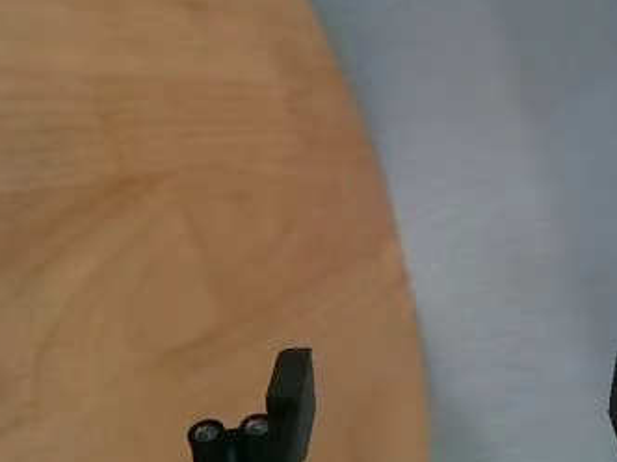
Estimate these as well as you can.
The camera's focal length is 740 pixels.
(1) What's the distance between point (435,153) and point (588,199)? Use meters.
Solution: 0.122
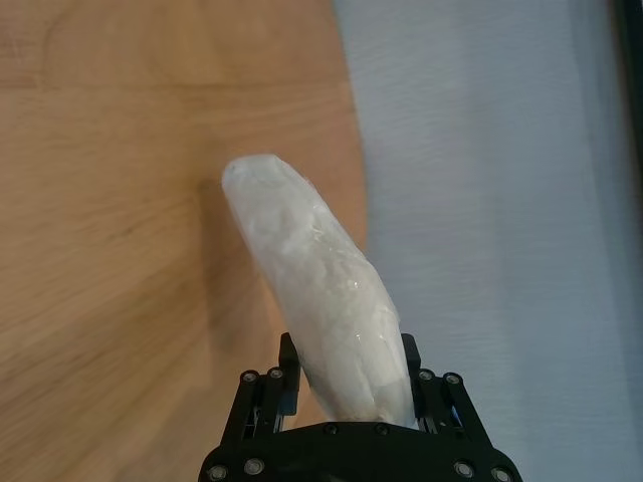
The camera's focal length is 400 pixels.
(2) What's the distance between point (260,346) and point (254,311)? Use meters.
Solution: 0.020
